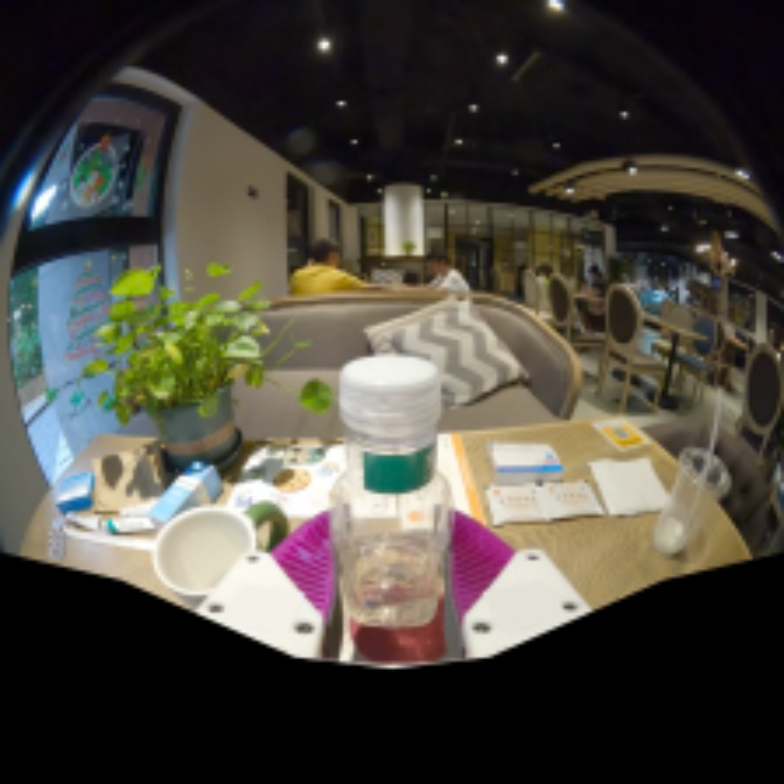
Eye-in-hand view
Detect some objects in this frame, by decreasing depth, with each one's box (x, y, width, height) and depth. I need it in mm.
- wooden chair: [522, 270, 20, 45], 3382 mm
- wooden chair: [550, 273, 56, 77], 2423 mm
- wooden chair: [595, 284, 70, 129], 1721 mm
- gray sofa: [234, 290, 347, 148], 1321 mm
- chevron pillow: [388, 301, 140, 105], 1081 mm
- yellow card: [595, 420, 53, 32], 441 mm
- blue and white box: [490, 444, 74, 42], 356 mm
- white napkin: [592, 458, 76, 56], 305 mm
- blue and white box: [150, 462, 74, 63], 299 mm
- potted green plant: [80, 266, 252, 203], 289 mm
- green tape roll: [245, 500, 45, 53], 218 mm
- white cup: [154, 508, 102, 98], 182 mm

